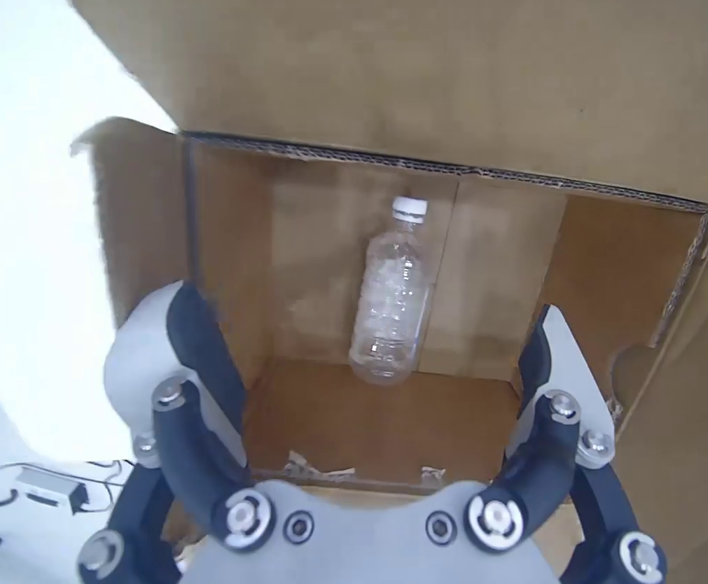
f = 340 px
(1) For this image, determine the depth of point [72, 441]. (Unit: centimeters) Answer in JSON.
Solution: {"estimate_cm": 46.6}
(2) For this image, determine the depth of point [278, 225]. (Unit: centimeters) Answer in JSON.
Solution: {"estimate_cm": 33.5}
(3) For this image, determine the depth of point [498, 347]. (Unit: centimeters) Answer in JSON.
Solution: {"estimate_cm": 36.9}
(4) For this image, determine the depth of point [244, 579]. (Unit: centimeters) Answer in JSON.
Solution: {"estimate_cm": 5.1}
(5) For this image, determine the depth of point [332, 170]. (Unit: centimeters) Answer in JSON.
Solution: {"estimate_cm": 31.3}
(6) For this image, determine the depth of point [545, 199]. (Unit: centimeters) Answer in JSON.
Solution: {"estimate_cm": 30.9}
